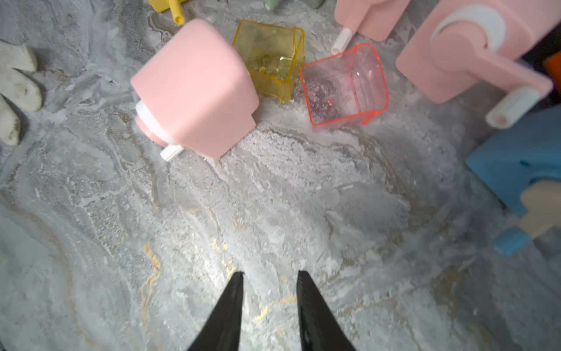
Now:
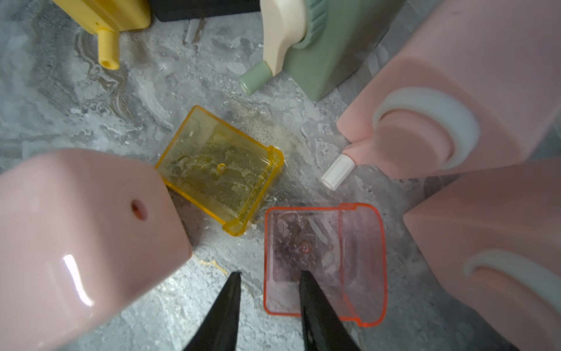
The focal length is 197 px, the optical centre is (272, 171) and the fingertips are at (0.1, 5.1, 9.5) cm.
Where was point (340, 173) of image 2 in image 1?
[342, 40]
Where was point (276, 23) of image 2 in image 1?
out of view
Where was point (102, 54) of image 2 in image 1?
[175, 12]
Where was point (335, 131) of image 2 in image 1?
[335, 25]
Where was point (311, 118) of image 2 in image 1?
[316, 22]
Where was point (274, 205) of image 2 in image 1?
[303, 84]
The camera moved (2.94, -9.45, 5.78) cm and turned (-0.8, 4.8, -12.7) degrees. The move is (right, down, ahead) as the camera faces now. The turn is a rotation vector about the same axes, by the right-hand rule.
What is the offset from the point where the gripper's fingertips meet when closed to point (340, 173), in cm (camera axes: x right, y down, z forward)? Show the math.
Match in image 1: (342, 40)
Lens distortion: small, but non-square pixels can throw off triangulation
Depth: about 11.6 cm
Right of the camera = (x - centre x) * depth / focal length = (340 - 272) * 11.6 / 197 = 4.0 cm
Down from the camera = (y - centre y) * depth / focal length = (173 - 171) * 11.6 / 197 = 0.1 cm
From the fingertips = (right, down, depth) - fingertips = (4.0, 0.1, 11.6) - (0.1, 5.1, 9.5) = (3.9, -5.0, 2.1) cm
Between the fingers? no
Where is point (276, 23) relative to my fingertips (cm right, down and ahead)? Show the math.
Match in image 1: out of view, so can't triangulate
Depth: about 8.6 cm
Right of the camera: about 0.2 cm
Down from the camera: about -6.0 cm
From the fingertips = (right, down, depth) - fingertips = (0.2, -6.0, 8.6) - (0.1, 5.1, 9.5) = (0.1, -11.1, -0.9) cm
Between the fingers? no
